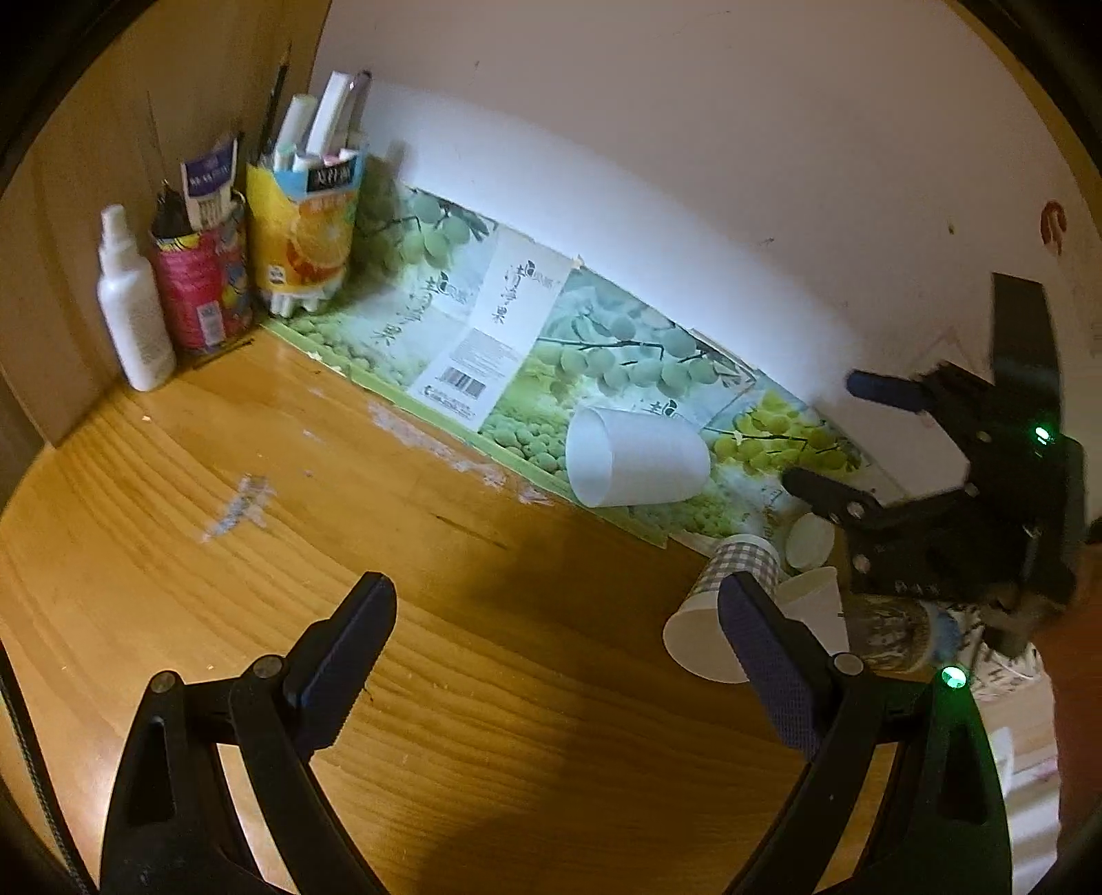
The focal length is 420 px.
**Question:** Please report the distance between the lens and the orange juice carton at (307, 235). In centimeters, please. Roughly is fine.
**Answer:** Estimated at 21 cm.

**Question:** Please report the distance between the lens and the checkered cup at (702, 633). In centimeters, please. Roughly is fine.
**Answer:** Estimated at 23 cm.

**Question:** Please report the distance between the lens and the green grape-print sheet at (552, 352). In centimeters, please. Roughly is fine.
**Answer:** Estimated at 33 cm.

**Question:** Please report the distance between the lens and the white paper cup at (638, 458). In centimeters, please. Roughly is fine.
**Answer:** Estimated at 25 cm.

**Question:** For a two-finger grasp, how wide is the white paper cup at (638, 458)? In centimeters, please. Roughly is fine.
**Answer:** 6 cm

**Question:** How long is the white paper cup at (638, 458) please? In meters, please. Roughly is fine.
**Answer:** Maybe 0.10 m.

